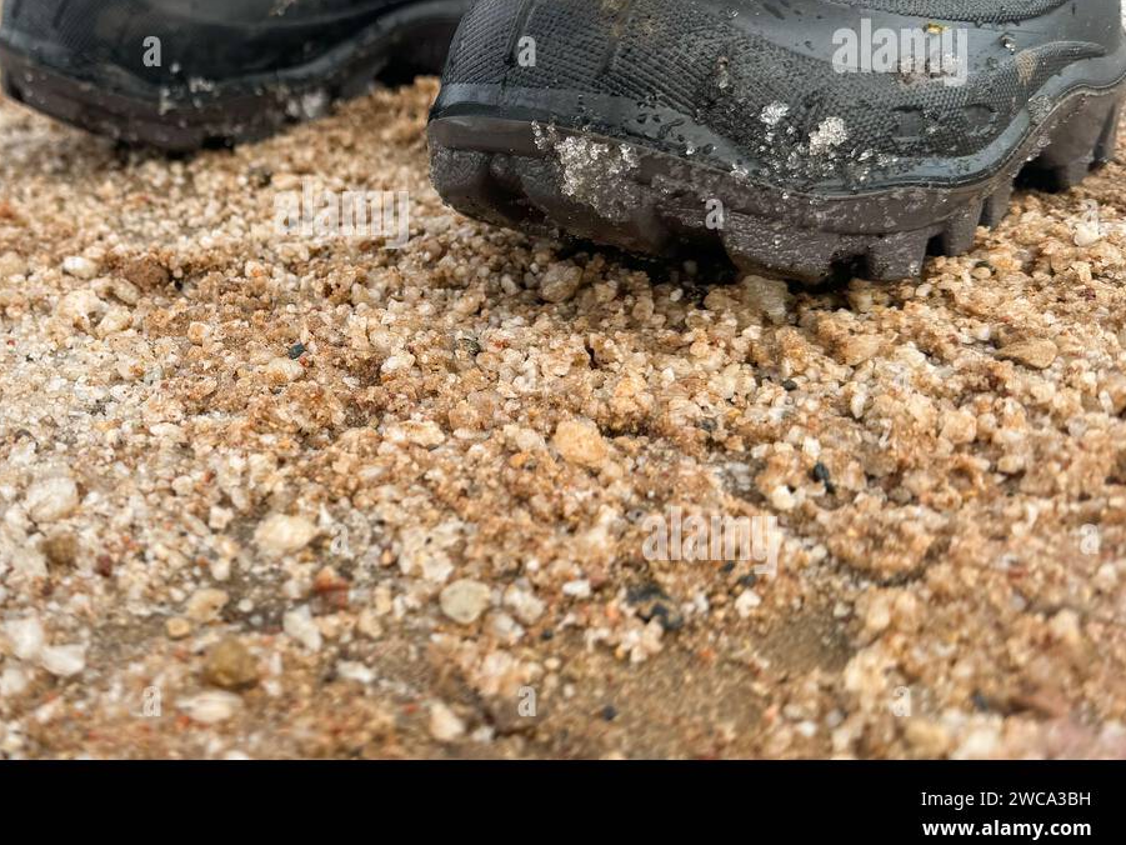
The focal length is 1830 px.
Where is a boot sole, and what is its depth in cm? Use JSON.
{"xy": [745, 208], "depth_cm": 53.0}
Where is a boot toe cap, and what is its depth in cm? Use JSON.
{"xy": [654, 69], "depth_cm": 53.3}
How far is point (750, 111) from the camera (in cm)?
53.0
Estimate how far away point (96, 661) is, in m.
0.468
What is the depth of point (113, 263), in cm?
65.8
